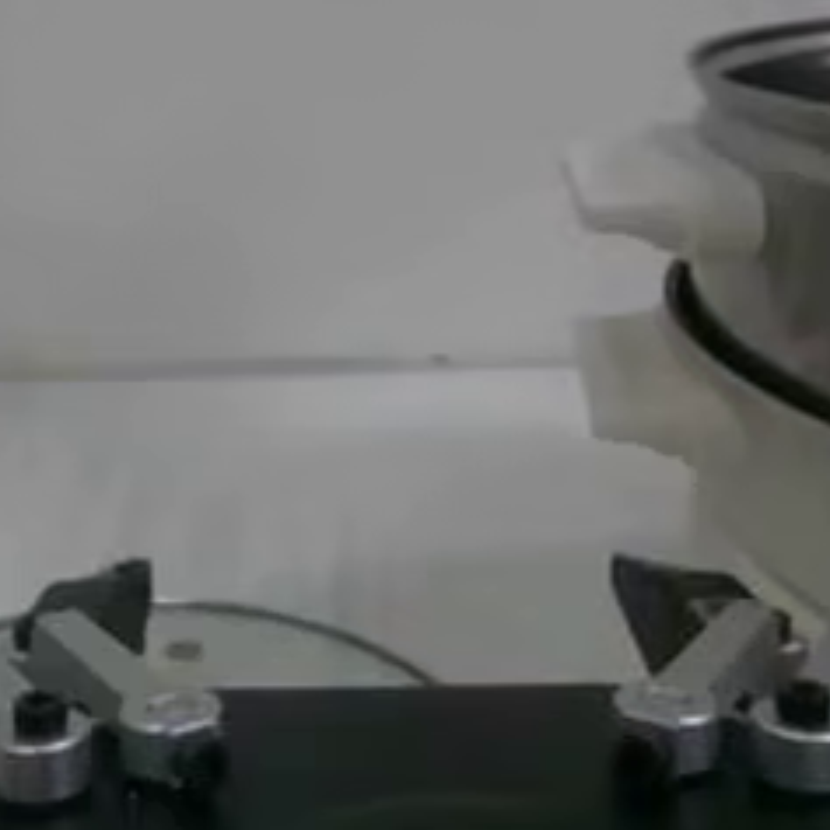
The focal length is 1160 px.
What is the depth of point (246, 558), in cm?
52.0
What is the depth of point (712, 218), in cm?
28.9
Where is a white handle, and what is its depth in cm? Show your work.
Position in the image: (660, 190)
Edges: (569, 189), (754, 189)
Size in the image = 754 - 569 = 185 px
Physical size ≈ 4.8 cm
Depth = focal length × physical size / size in the image = 1160 × 4.8 / 185 = 30.1 cm
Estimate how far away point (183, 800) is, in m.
0.15
